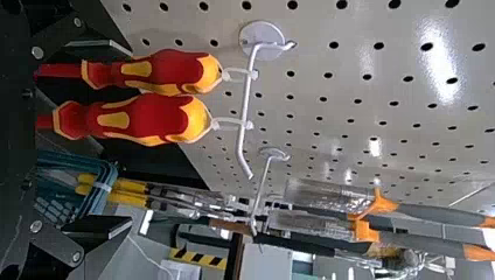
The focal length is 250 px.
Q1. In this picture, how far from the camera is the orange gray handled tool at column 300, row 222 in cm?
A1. 26.0 cm

